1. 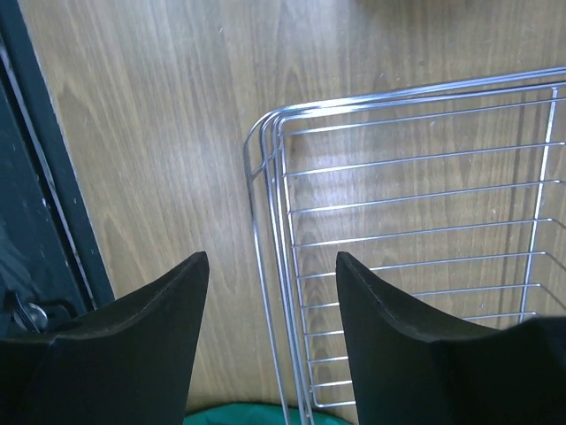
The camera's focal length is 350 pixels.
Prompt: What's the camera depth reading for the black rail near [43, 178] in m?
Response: 0.287

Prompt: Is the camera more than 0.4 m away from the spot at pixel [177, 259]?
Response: nope

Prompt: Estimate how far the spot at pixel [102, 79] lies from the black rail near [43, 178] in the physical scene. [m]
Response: 0.100

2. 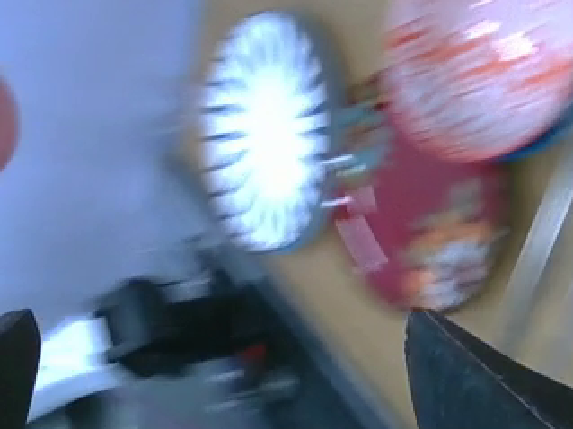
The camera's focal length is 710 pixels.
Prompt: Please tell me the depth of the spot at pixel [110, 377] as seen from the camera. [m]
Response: 0.626

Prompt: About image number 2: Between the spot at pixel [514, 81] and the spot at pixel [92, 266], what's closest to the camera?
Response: spot at pixel [514, 81]

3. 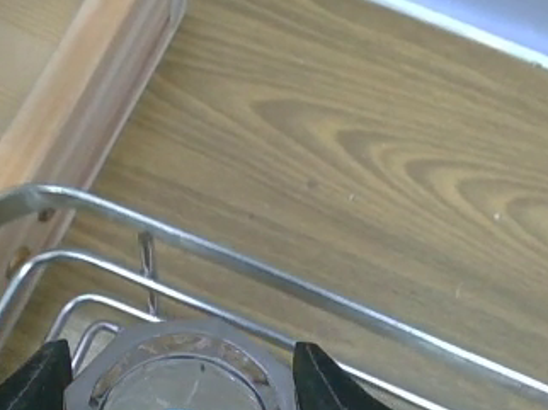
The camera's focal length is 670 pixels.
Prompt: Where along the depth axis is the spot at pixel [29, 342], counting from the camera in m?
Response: 0.239

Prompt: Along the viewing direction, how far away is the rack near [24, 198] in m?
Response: 0.142

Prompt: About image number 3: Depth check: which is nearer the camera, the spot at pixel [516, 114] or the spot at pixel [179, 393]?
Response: spot at pixel [179, 393]

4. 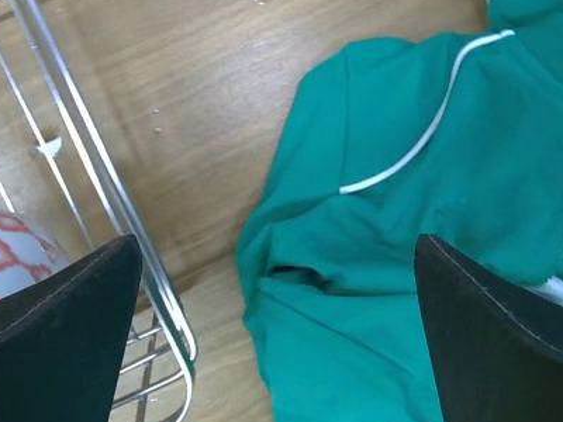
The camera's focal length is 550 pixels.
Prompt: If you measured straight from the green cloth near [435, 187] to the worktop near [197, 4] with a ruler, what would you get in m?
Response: 0.167

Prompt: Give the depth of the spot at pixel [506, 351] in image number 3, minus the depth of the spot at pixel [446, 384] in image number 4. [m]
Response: 0.130

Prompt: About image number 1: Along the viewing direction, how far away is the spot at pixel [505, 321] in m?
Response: 0.341

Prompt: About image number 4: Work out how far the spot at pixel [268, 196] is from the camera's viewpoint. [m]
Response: 0.308

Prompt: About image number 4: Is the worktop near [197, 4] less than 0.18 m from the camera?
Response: nope

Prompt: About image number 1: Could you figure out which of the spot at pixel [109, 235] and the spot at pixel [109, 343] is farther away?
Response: spot at pixel [109, 235]

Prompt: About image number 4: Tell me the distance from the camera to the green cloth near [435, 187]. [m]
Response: 0.292

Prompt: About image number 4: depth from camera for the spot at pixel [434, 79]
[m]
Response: 0.292

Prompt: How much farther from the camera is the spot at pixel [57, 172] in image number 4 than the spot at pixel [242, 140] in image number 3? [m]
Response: 0.047

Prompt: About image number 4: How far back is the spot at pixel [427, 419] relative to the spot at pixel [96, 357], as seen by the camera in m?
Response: 0.136

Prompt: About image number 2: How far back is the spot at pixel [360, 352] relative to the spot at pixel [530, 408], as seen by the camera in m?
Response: 0.466

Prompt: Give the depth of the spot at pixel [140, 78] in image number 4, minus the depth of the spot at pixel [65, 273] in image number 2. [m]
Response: -0.614

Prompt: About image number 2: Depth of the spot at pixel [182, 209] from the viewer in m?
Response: 0.864

